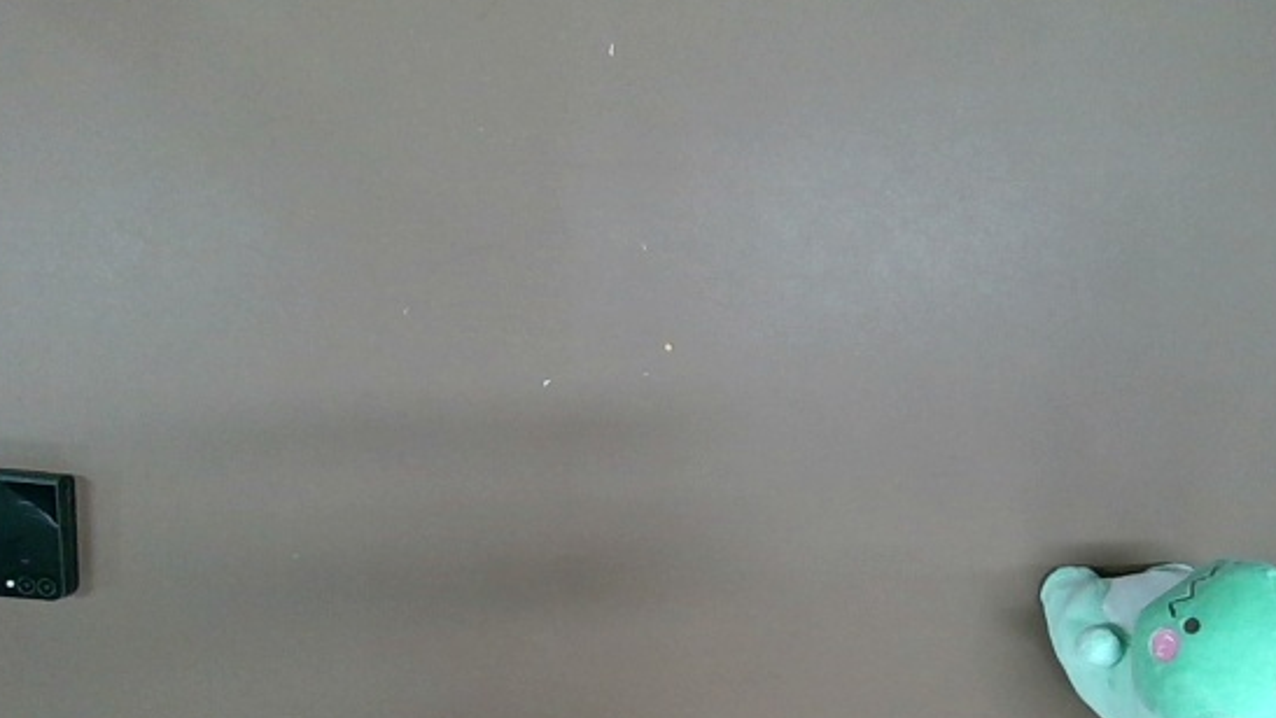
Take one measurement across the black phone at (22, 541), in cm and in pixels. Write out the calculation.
Real span: about 8.4 cm
Edge pixels: (22, 472), (22, 597)
Span in pixels = 597 - 472 = 125 px
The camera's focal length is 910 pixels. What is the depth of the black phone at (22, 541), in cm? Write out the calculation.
Distance = focal length * real span / span in pixels = 910 * 8.4 / 125 = 61.2 cm
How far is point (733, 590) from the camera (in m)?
0.601
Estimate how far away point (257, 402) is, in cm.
57.9
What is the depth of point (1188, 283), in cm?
55.9
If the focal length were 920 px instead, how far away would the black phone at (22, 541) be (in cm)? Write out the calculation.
Distance = focal length * real span / span in pixels = 920 * 8.4 / 125 = 61.8 cm
